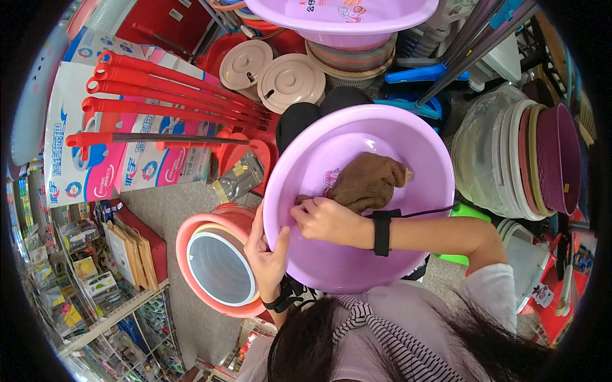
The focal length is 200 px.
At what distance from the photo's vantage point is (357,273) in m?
0.34

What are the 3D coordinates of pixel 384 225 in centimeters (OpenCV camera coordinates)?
(11.9, 5.6, 27.0)

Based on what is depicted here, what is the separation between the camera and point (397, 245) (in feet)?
0.84

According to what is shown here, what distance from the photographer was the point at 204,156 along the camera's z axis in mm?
847

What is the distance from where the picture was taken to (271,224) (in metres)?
0.27

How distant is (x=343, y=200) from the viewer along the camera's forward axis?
12.39 inches

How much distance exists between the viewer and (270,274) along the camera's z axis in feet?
0.87

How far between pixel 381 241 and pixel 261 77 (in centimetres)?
59.1

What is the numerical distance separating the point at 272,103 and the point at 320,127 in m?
0.42

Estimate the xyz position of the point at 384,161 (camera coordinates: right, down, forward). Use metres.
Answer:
(0.141, -0.048, 0.324)

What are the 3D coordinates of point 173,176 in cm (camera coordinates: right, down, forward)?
(-52.3, -4.7, 65.1)

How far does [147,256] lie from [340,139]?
1.20m

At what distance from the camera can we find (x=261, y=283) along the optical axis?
0.906ft

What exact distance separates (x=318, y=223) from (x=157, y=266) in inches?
48.89

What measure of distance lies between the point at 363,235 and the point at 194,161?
2.635 feet

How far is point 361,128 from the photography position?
335 millimetres

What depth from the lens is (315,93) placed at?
0.55m
